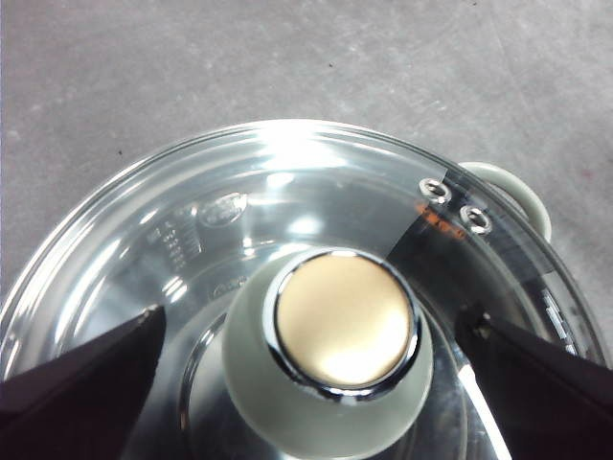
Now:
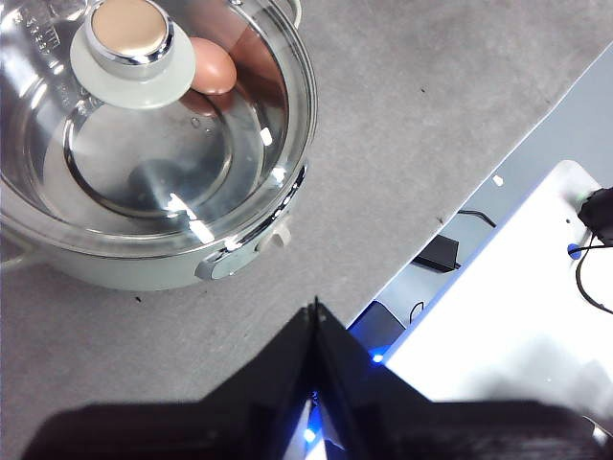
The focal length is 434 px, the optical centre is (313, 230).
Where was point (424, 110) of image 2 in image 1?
out of view
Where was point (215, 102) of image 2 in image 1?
hidden
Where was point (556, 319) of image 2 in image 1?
out of view
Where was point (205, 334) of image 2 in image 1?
out of view
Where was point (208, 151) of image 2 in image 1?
hidden
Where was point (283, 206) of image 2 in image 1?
out of view
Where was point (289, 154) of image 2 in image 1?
out of view
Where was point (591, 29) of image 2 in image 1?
out of view
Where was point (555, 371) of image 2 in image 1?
out of view
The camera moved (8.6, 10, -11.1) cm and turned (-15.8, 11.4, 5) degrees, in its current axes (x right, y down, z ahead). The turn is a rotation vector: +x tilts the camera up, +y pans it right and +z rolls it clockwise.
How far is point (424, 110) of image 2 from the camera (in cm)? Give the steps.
Same point in image 1: out of view, so can't triangulate
Depth by eye ≈ 52.4 cm
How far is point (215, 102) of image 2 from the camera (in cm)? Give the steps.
Same point in image 1: hidden, so can't triangulate
Depth by eye ≈ 39.6 cm
